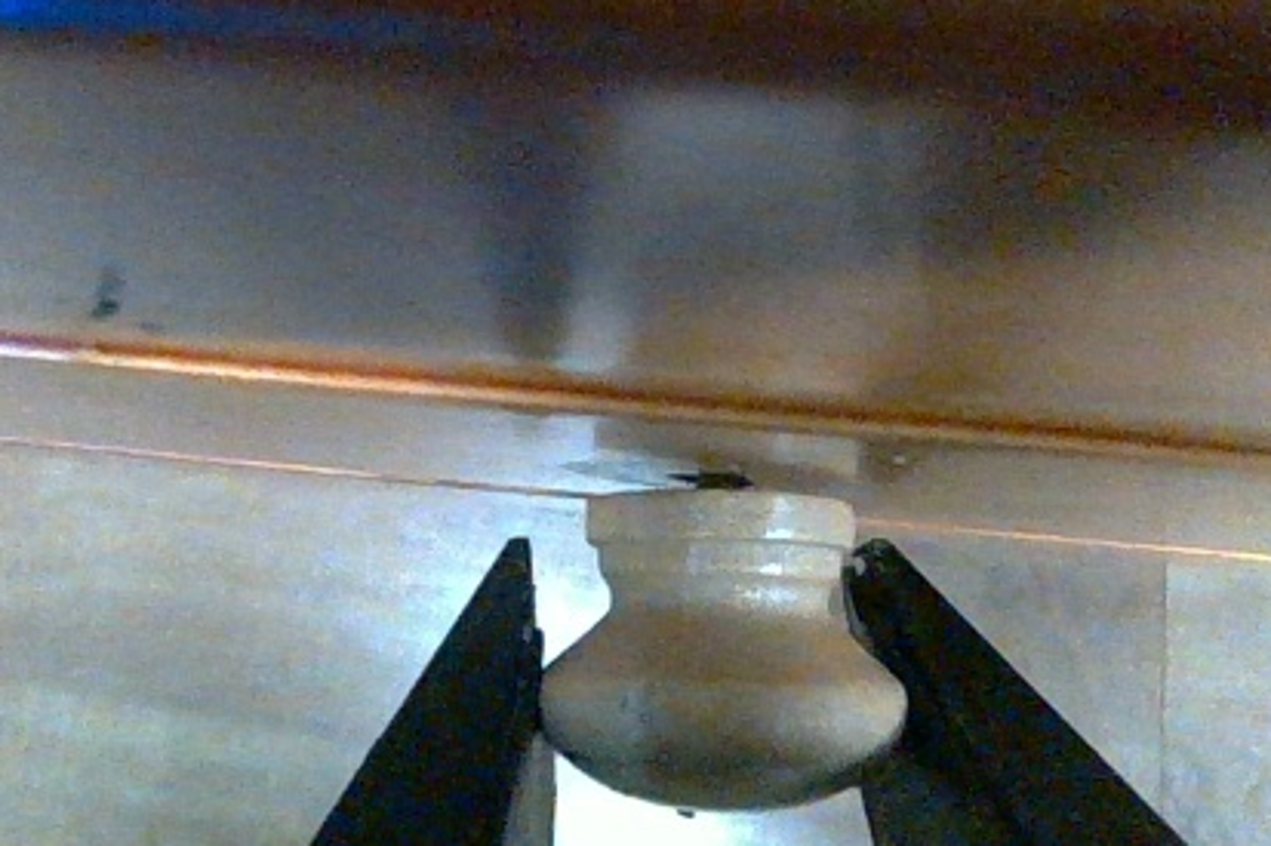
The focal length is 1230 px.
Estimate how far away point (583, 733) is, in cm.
8.0
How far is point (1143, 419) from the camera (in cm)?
7.8
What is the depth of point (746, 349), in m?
0.072
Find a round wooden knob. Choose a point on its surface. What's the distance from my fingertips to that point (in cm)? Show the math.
Where the fingertips would meet: pixel (667, 580), depth ≈ 10.0 cm
Round wooden knob: pixel (724, 647), depth ≈ 8.0 cm
Ahead = object depth - fingertip depth = 8.0 - 10.0 = -2.0 cm
Right of the fingertips ≈ 0.2 cm
Down from the fingertips ≈ 0.0 cm
Total distance = √(ahead² + right² + down²) = √((-2.0)² + 0.2² + 0.0²) = 2.0 cm
